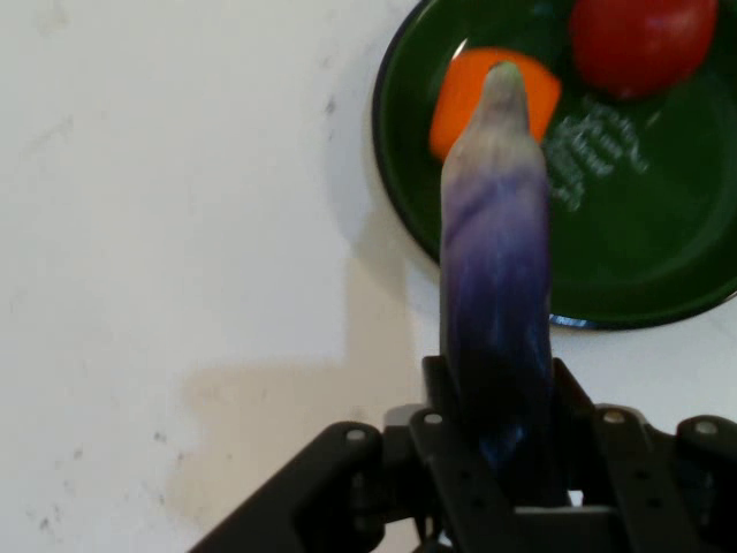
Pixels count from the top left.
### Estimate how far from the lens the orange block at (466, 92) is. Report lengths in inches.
13.4

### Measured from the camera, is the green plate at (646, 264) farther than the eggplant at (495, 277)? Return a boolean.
true

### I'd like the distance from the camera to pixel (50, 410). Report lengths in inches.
14.1

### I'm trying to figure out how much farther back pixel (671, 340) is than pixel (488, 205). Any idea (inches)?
8.2

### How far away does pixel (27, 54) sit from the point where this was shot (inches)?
16.5

